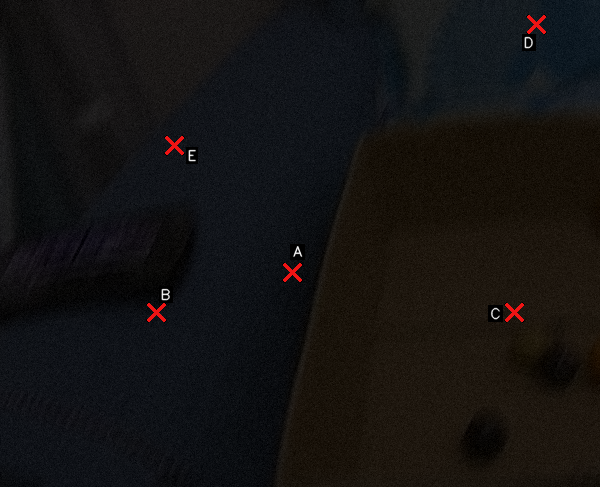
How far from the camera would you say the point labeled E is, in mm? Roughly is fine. 563 mm from the camera.
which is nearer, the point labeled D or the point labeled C The point labeled C.
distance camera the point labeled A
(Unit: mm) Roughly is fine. 469 mm.
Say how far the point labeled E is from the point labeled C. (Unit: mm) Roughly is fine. I get 316 mm.
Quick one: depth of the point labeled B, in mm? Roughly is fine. That's 384 mm.
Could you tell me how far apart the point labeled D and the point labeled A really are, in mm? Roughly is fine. 478 mm
